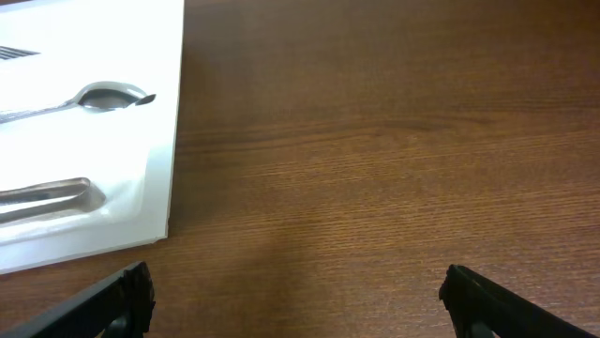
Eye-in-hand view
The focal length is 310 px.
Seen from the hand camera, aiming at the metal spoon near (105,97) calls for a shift up.
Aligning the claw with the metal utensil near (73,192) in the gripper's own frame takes 6.6 inches to the left and 1.6 inches down.
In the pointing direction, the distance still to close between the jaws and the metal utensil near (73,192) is 4.9 inches.
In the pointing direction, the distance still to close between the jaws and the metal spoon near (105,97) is 8.8 inches.
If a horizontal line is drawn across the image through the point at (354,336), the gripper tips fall above it.
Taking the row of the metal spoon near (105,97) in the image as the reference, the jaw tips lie below it.
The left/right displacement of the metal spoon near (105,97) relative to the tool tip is 7.4 inches to the left.
